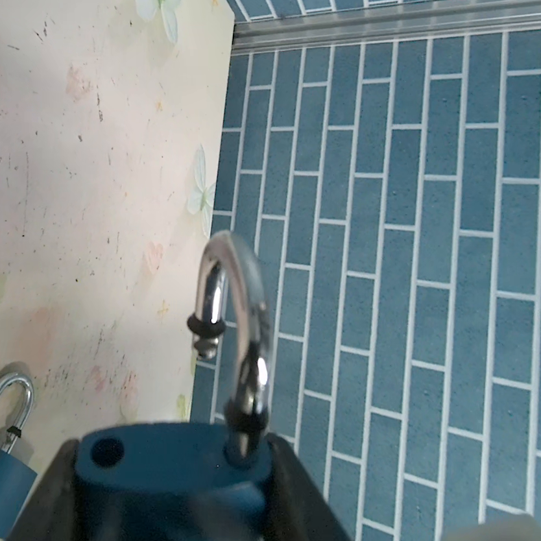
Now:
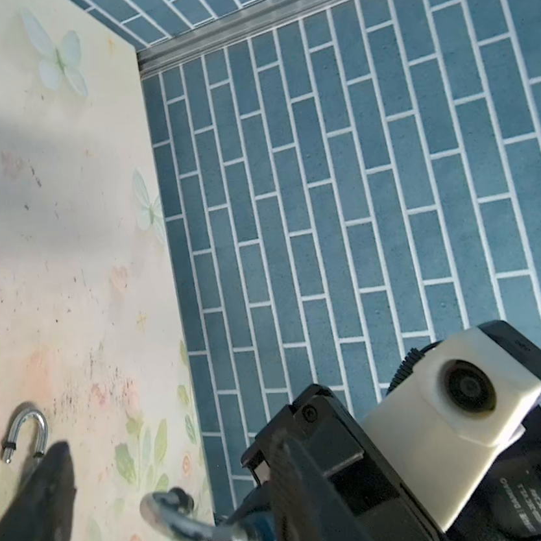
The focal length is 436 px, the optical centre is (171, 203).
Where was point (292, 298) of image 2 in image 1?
[329, 343]
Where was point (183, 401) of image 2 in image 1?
[179, 413]
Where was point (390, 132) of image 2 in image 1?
[503, 197]
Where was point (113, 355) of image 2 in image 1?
[124, 340]
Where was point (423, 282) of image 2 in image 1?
[493, 379]
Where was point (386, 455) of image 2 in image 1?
moved
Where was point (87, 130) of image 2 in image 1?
[166, 81]
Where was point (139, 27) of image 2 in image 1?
out of view
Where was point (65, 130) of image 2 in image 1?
[144, 70]
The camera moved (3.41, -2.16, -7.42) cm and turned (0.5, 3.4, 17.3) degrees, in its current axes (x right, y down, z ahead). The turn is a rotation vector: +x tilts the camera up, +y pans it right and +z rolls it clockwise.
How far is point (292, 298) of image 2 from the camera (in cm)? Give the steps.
Match in image 1: (329, 343)
Lens distortion: small, but non-square pixels can throw off triangulation
Depth by eye ≈ 66.5 cm
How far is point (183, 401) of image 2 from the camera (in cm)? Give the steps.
Match in image 1: (179, 413)
Lens distortion: small, but non-square pixels can throw off triangulation
Depth by eye ≈ 62.0 cm
